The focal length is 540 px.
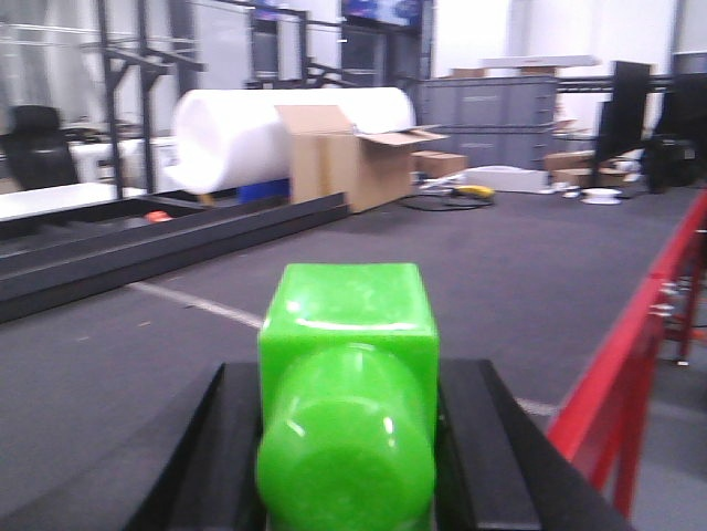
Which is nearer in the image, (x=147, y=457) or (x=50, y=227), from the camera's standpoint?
(x=147, y=457)

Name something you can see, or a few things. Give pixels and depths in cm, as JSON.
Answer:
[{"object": "green block", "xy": [348, 333], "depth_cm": 9.8}, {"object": "cardboard box", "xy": [333, 160], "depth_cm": 166.1}, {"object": "conveyor", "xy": [463, 266], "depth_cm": 121.9}]

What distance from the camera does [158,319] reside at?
0.98 metres

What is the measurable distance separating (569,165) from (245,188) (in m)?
1.30

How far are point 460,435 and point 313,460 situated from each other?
0.03m

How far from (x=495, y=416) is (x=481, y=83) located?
2382 millimetres

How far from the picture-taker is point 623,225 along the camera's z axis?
4.962ft

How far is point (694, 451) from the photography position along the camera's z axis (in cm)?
175.6

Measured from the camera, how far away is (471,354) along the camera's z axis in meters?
0.82

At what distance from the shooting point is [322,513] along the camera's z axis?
0.09 meters

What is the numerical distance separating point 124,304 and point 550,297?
2.678 ft

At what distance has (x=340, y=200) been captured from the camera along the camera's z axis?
1.62m

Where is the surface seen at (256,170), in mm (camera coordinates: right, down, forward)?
(-281, -239, 1847)

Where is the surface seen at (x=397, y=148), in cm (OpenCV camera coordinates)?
(19.2, -31.2, 183.5)

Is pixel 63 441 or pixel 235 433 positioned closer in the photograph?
pixel 235 433

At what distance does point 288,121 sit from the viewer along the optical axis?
172.6 centimetres

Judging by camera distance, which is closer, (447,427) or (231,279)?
(447,427)

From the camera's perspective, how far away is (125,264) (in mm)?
1127
